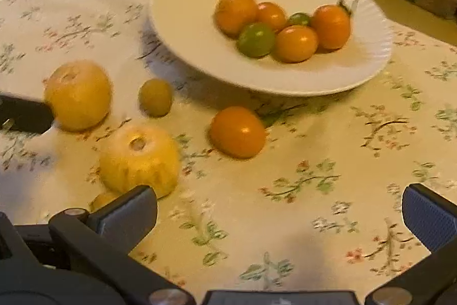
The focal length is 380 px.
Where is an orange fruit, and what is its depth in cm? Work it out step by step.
Pixel: (236, 129)
Edge pixels: (212, 120), (264, 143)
Span in the image = √((264 − 212)² + (143 − 120)²) = 57 px
True span ≈ 3.9 cm
Distance = focal length × true span / span in the image = 380 × 3.9 / 57 = 26.0 cm
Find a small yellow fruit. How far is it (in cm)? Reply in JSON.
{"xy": [139, 154], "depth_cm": 20.7}
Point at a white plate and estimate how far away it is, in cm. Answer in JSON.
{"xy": [182, 5], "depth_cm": 32.5}
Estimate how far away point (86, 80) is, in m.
0.24
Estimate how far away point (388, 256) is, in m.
0.22
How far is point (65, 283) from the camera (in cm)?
5.4
